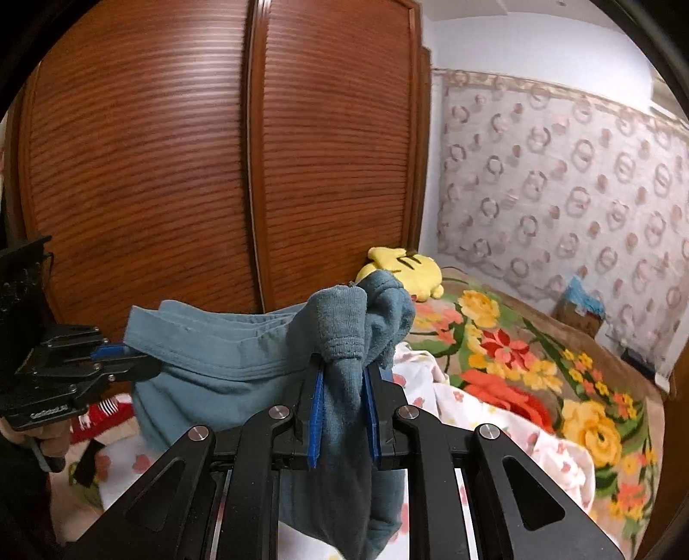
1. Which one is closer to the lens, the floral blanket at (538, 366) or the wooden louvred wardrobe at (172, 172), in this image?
wooden louvred wardrobe
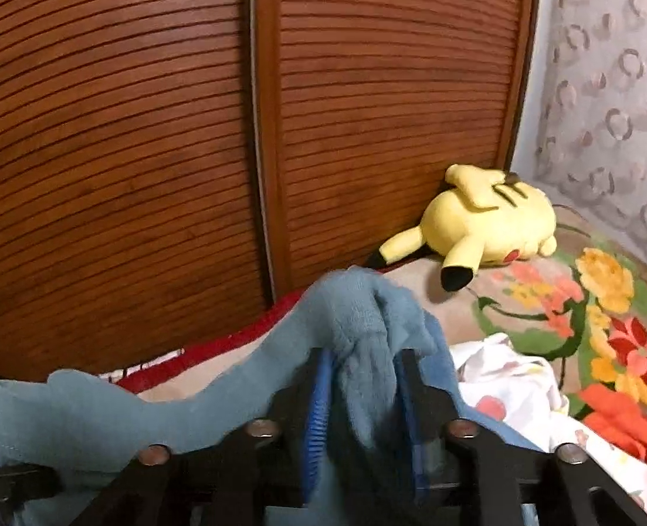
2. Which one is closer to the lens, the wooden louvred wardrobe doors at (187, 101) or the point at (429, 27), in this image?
wooden louvred wardrobe doors at (187, 101)
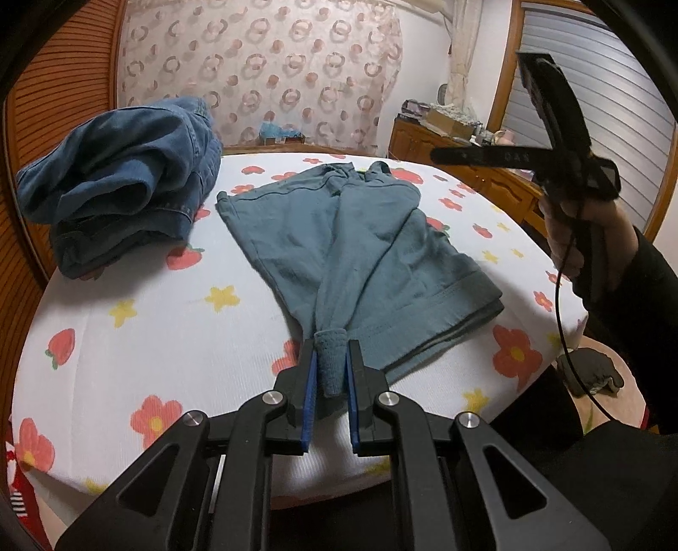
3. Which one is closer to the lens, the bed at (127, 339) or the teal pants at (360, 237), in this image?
bed
